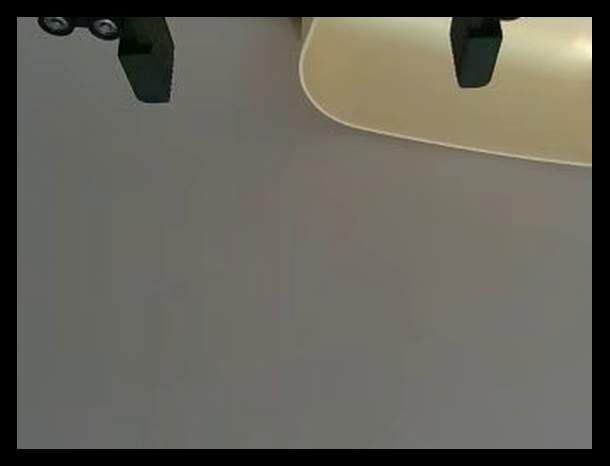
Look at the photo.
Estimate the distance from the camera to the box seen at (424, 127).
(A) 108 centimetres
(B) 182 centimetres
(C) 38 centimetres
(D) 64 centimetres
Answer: (C)
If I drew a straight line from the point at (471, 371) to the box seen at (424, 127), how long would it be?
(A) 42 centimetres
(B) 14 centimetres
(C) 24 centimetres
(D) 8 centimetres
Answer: (B)
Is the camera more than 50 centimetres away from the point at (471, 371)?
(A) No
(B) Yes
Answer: (A)
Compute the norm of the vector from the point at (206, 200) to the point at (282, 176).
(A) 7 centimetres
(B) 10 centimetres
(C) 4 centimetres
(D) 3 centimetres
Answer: (C)
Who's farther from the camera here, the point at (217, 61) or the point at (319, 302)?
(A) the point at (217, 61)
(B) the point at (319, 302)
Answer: (A)
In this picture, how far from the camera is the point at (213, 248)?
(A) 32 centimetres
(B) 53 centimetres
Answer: (A)
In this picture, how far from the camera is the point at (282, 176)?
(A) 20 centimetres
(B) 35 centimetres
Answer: (B)
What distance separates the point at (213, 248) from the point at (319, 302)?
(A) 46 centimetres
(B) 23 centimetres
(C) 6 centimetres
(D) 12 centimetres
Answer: (C)
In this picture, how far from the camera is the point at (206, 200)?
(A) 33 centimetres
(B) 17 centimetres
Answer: (A)
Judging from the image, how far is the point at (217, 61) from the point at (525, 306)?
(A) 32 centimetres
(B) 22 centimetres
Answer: (B)
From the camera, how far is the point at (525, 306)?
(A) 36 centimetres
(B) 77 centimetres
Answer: (A)
